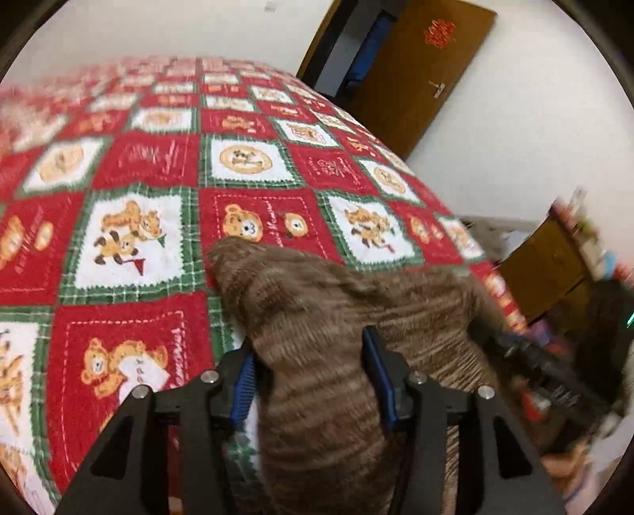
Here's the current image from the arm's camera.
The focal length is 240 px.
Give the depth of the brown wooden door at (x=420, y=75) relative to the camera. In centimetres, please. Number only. 136.2
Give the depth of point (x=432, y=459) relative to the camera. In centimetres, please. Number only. 4.0
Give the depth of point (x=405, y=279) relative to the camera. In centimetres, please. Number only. 13.9
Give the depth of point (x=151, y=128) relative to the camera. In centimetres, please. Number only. 18.6
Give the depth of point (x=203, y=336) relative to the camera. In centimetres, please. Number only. 10.5
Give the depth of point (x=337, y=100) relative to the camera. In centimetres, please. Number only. 315.0
